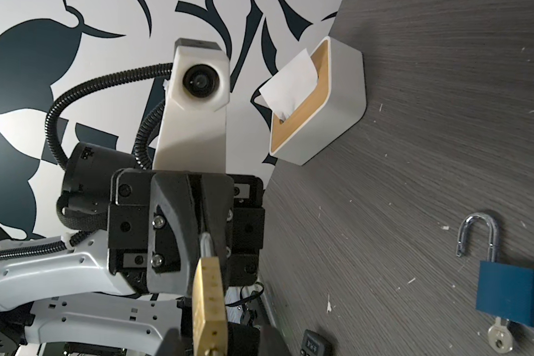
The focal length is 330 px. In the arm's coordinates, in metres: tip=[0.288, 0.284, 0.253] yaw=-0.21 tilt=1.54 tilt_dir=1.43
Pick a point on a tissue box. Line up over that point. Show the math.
Tissue box: pixel (332, 108)
Where the gripper would land: right of the picture
Gap right in the picture ≈ -0.023 m
Gap up in the picture ≈ 0.363 m
Picture right, in the arm's axes = (cos(yaw), sin(yaw)) = (cos(-0.21), sin(-0.21)) = (0.978, -0.208)
Picture up, in the arm's axes = (-sin(yaw), cos(yaw)) = (0.208, 0.978)
Move = gap right · picture right + gap up · picture up = -0.023 · (0.978, -0.208) + 0.363 · (0.208, 0.978) = (0.053, 0.360) m
New position = tip + move = (0.288, 0.284) + (0.053, 0.360) = (0.341, 0.644) m
Distance to move = √(0.053² + 0.360²) = 0.364 m
Lined up to begin with (within 0.02 m)? 0.364 ≥ 0.02, so no
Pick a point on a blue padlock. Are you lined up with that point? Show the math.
Blue padlock: pixel (508, 287)
Where the gripper would land: right of the picture
Gap right in the picture ≈ -0.010 m
Gap up in the picture ≈ 0.095 m
Picture right, in the arm's axes = (cos(yaw), sin(yaw)) = (cos(-0.21), sin(-0.21)) = (0.978, -0.208)
Picture up, in the arm's axes = (-sin(yaw), cos(yaw)) = (0.208, 0.978)
Move = gap right · picture right + gap up · picture up = -0.010 · (0.978, -0.208) + 0.095 · (0.208, 0.978) = (0.010, 0.095) m
New position = tip + move = (0.288, 0.284) + (0.010, 0.095) = (0.298, 0.379) m
Distance to move = √(0.010² + 0.095²) = 0.096 m
Lined up (within 0.02 m)? 0.096 ≥ 0.02, so no
